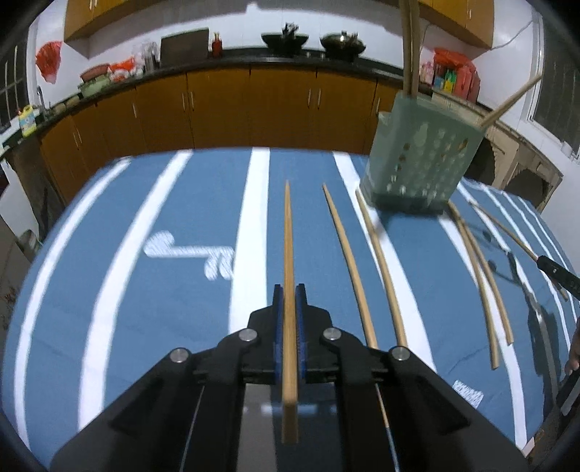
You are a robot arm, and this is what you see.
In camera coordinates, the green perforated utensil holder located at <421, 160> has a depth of 21 centimeters.
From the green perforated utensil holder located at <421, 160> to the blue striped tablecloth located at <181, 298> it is 28 centimeters.
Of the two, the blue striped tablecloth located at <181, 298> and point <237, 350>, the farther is the blue striped tablecloth located at <181, 298>.
